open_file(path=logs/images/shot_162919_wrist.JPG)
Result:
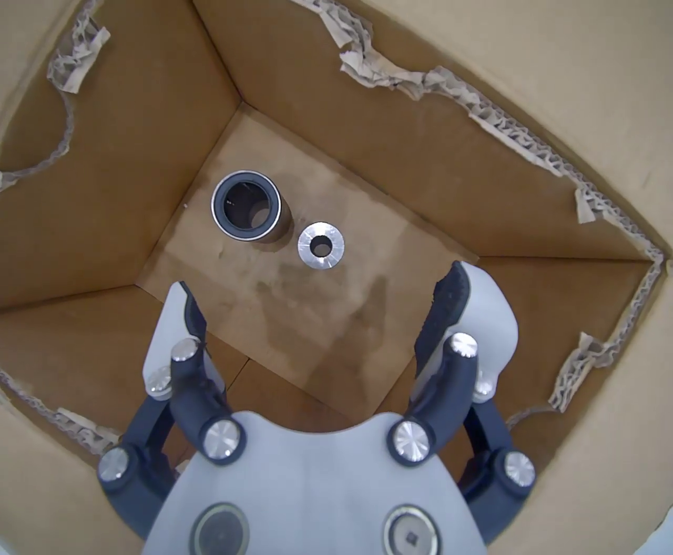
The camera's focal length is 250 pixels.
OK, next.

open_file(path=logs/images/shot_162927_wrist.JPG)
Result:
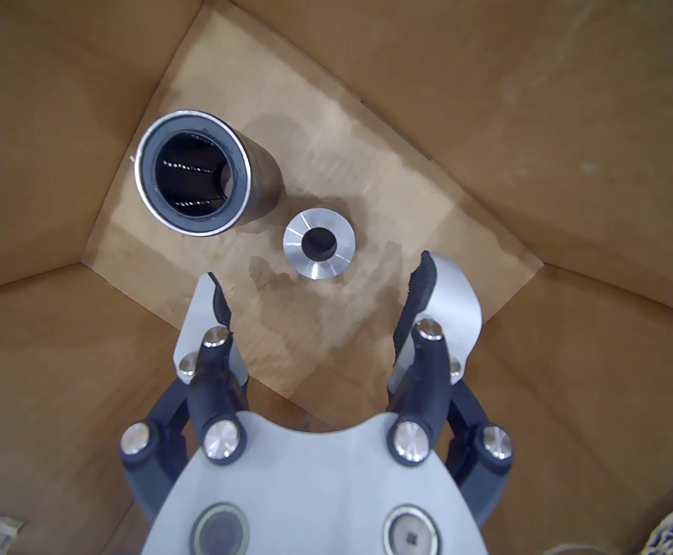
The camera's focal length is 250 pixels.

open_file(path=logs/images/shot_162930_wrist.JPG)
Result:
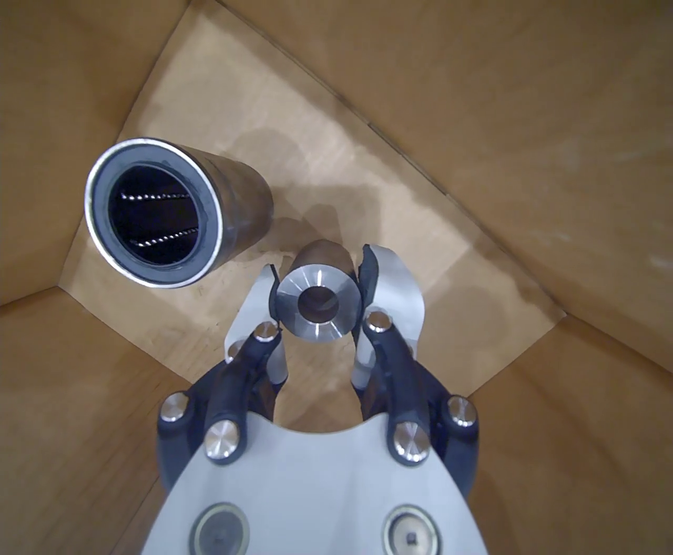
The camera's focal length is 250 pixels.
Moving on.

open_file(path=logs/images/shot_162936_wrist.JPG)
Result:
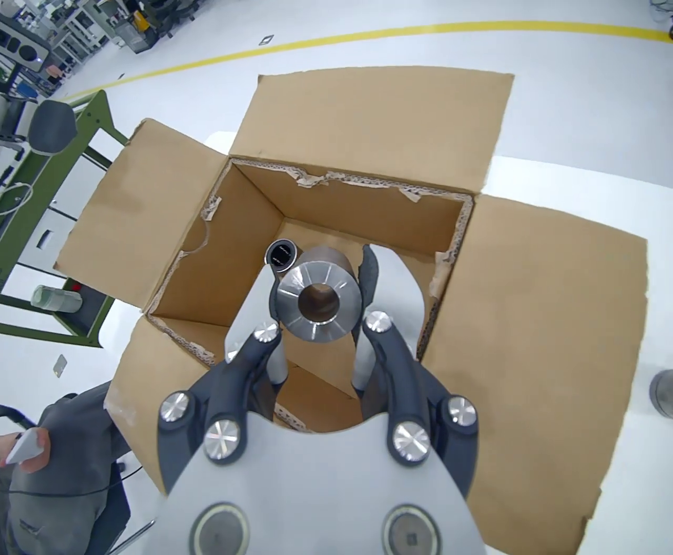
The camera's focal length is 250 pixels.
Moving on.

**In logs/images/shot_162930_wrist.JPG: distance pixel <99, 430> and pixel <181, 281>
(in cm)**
12.1

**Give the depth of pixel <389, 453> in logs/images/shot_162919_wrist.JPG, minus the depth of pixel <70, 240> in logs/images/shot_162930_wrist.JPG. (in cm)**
-10.5

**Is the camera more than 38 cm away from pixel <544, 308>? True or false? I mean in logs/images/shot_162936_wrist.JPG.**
False

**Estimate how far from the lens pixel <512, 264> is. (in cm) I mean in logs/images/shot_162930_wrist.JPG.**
14.4

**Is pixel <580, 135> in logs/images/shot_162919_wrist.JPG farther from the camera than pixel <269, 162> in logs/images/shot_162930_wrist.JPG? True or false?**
False

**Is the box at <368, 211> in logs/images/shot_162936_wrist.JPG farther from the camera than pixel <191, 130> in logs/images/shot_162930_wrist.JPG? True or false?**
True

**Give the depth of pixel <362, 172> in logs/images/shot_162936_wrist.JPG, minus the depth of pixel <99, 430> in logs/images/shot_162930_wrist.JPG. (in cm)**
11.3

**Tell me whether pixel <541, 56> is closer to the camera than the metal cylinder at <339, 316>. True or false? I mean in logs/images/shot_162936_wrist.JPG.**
False

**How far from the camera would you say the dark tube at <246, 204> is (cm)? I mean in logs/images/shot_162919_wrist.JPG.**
21.8

